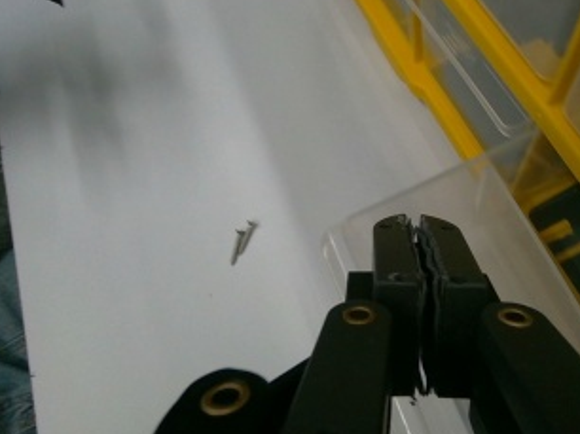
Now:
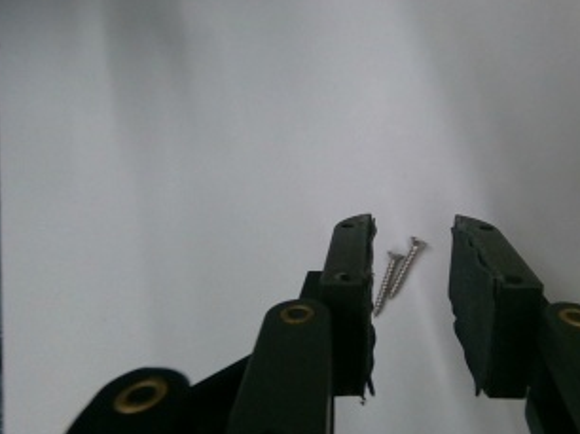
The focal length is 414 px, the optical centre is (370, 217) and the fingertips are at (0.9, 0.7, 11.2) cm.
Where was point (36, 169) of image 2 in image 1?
[35, 219]
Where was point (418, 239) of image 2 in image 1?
[251, 220]
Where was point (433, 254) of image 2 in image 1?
[260, 229]
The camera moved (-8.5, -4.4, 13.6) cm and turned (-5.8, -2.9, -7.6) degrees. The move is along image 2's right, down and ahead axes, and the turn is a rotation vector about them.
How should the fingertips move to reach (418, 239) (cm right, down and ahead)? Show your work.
In image 1: (251, 220)
Lens distortion: small
Without the rotation = (251, 220) rotated by (5.8, 2.9, 7.6) degrees = (276, 164)
Shift in x = 276 − 418 = -142 px
Pixels from centre = 276 − 370 = -94 px
Depth = (focal length × move right − pixels from centre × move ahead) / shift = (414 × (-8.5) − (-94) × 13.6) / (-142) = (-3519 − (-1278.4)) / (-142) = -2240.6 / (-142) = 15.8 cm
Right of the camera = (x − centre x) × depth / focal length = (418 − 370) × 15.8 / 414 = 1.8 cm
Down from the camera = (y − centre y) × depth / focal length = (239 − 217) × 15.8 / 414 = 0.8 cm
Offset = (right, down, depth) − fingertips = (1.8, 0.8, 15.8) − (0.9, 0.7, 11.2) = (0.9, 0.1, 4.6) cm
Would closing now pinch that exact spot? no
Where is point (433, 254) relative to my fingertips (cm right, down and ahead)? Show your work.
In image 1: (260, 229)
Lens distortion: small
Without the rotation = (260, 229) rotated by (5.8, 2.9, 7.6) degrees = (284, 174)
Shift in x = 284 − 433 = -149 px
Pixels from centre = 284 − 370 = -86 px
Depth = (focal length × move right − pixels from centre × move ahead) / shift = (414 × (-8.5) − (-86) × 13.6) / (-149) = (-3519 − (-1169.6)) / (-149) = -2349.4 / (-149) = 15.8 cm
Right of the camera = (x − centre x) × depth / focal length = (433 − 370) × 15.8 / 414 = 2.4 cm
Down from the camera = (y − centre y) × depth / focal length = (254 − 217) × 15.8 / 414 = 1.4 cm
Offset = (right, down, depth) − fingertips = (2.4, 1.4, 15.8) − (0.9, 0.7, 11.2) = (1.5, 0.7, 4.6) cm
Would closing now pinch that exact spot? no
